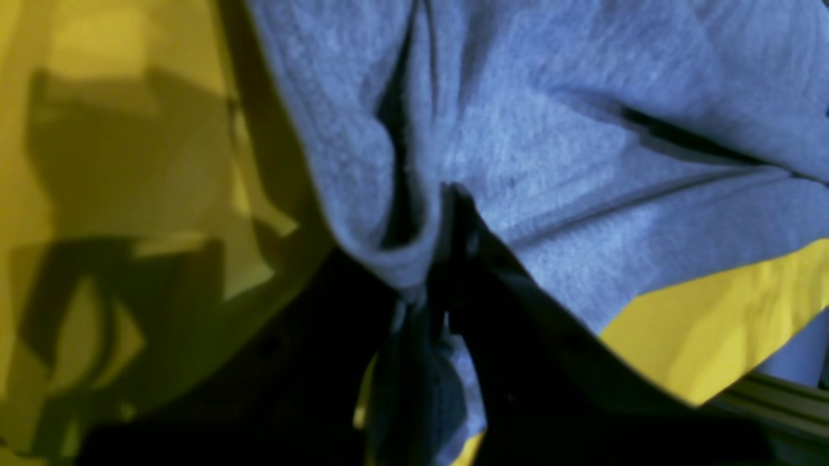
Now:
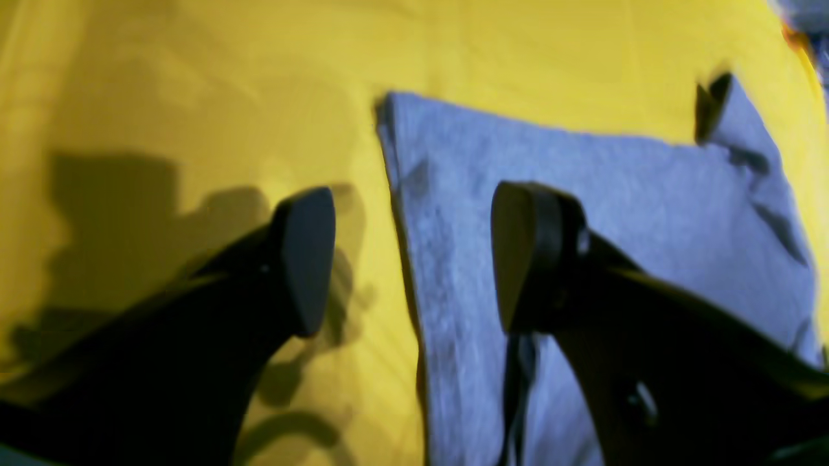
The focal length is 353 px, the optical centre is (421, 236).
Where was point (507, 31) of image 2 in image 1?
out of view
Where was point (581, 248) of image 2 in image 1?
on the gripper
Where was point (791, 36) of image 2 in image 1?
out of view
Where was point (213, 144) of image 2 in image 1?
out of view
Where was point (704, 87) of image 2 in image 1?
out of view
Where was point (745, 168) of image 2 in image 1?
out of view
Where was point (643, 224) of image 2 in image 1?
out of view
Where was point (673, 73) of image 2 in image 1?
out of view
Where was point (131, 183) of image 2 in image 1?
out of view
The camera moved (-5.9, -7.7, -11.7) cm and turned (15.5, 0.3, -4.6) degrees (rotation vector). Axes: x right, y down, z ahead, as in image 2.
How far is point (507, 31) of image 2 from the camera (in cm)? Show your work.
In image 1: out of view, so can't triangulate
Depth: about 27.7 cm
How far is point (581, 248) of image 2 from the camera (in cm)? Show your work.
In image 1: it moves with the camera, so can't triangulate
Depth: about 7.6 cm
